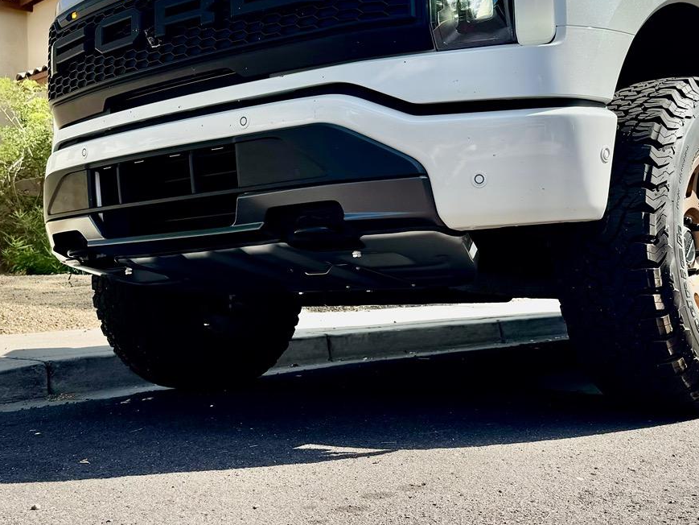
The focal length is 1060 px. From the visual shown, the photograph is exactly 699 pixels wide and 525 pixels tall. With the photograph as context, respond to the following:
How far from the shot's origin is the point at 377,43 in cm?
298

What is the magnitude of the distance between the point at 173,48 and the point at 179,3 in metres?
0.15

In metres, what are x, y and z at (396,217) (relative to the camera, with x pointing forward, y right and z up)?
(2.95, 0.13, 0.12)

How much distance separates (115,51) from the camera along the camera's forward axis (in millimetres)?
3672

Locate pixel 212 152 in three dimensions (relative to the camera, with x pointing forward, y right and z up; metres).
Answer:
(3.29, -0.42, 0.34)

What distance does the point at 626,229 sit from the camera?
10.0 ft

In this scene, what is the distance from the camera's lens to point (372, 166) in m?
2.92

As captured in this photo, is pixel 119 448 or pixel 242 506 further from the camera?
pixel 119 448

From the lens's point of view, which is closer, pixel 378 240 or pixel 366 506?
pixel 366 506

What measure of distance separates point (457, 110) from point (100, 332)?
427cm

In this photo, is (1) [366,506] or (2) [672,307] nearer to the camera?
(1) [366,506]

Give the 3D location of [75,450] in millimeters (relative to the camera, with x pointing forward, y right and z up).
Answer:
(3409, -870, -596)

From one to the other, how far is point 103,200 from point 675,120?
6.25ft

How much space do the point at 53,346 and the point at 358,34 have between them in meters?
3.41

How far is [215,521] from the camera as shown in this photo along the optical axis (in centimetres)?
246

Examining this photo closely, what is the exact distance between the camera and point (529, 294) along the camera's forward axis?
132 inches

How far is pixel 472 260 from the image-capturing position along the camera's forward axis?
3.05m

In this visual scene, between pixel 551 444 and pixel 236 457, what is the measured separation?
94 centimetres

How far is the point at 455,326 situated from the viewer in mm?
6609

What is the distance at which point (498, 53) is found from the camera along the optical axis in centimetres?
288

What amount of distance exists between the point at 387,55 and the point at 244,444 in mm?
1311
